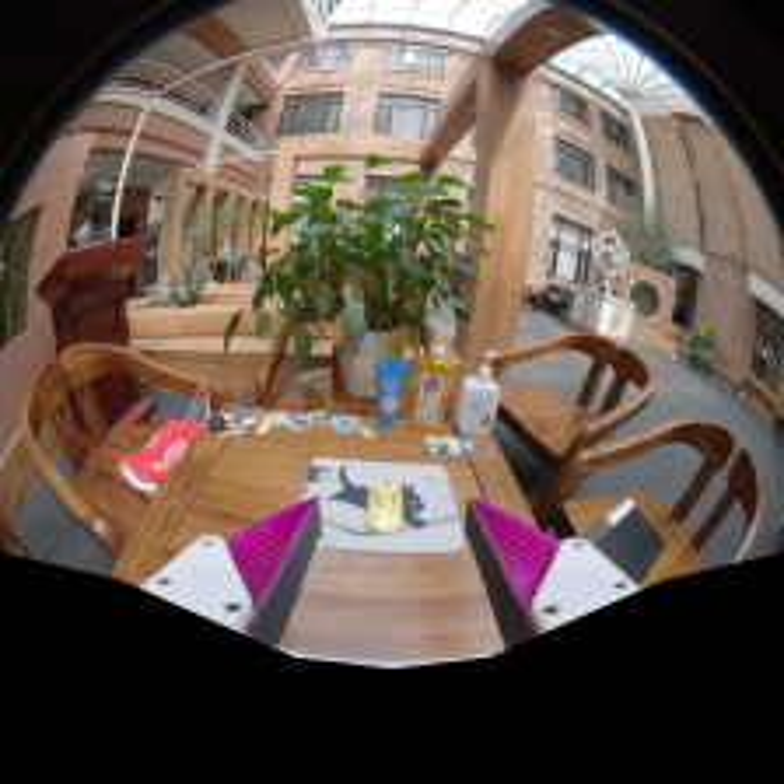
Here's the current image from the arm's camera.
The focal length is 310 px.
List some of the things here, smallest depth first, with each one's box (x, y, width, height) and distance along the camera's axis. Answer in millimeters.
1. red bag: [119, 388, 91, 109]; 570 mm
2. orange soap bottle: [410, 336, 45, 98]; 641 mm
3. blue tube: [374, 360, 32, 70]; 644 mm
4. white pump bottle: [455, 350, 45, 84]; 651 mm
5. wooden chair: [494, 336, 160, 133]; 1106 mm
6. white sculpture: [595, 231, 35, 67]; 4296 mm

